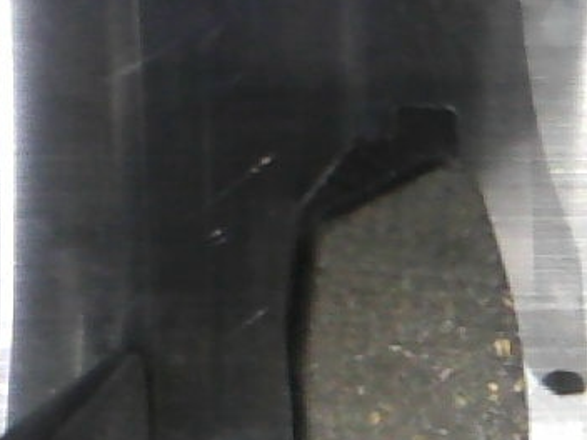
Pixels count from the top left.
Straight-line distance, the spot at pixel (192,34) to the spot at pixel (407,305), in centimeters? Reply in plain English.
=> Measured point to point, the spot at pixel (192,34) and the spot at pixel (407,305) are 5.4 centimeters apart.
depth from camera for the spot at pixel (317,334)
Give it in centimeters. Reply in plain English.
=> From the lens, the spot at pixel (317,334) is about 12.7 centimeters away.
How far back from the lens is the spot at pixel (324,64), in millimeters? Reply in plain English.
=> The spot at pixel (324,64) is at a depth of 132 millimeters.
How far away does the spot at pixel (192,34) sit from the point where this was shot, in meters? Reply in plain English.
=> The spot at pixel (192,34) is at a depth of 0.131 meters.
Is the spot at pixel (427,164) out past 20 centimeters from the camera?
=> nope
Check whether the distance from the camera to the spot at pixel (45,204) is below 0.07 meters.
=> nope
